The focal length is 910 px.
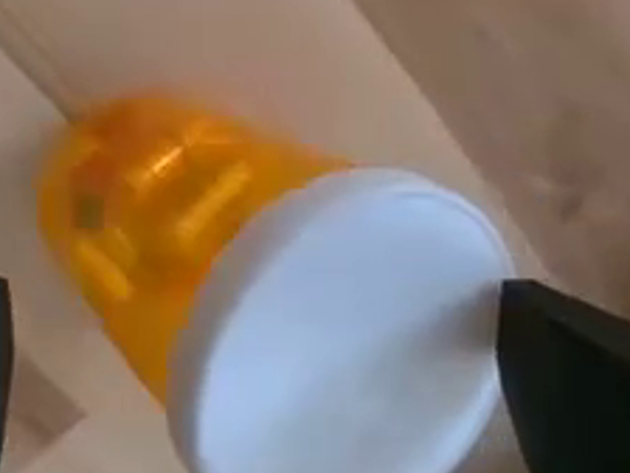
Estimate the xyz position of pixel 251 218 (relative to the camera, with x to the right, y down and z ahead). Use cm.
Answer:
(-0.8, -0.2, 10.5)

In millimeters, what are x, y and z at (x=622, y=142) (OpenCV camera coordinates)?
(58, -19, 185)

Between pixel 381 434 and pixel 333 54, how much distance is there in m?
0.074

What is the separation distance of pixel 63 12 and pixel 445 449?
0.295ft

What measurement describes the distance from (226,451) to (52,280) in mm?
69

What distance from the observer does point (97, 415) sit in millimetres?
176

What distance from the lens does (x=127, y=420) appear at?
0.179 metres

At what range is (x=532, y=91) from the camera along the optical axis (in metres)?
0.176

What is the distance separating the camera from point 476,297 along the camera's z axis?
11.2 centimetres

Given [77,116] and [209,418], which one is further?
[77,116]

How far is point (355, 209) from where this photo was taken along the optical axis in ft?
0.339

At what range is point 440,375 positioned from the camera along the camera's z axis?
0.114 metres

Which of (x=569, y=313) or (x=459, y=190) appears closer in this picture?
(x=569, y=313)

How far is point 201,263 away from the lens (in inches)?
4.48

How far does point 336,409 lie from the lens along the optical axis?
11.1cm

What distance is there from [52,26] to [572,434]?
10.1 cm

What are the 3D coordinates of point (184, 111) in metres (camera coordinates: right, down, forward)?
(-0.022, -0.021, 0.152)

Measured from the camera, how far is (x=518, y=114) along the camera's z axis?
0.580 feet

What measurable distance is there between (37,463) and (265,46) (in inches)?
3.62

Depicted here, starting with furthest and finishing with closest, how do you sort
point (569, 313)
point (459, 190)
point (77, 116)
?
1. point (459, 190)
2. point (77, 116)
3. point (569, 313)

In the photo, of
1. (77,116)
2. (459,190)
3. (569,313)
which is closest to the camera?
(569,313)
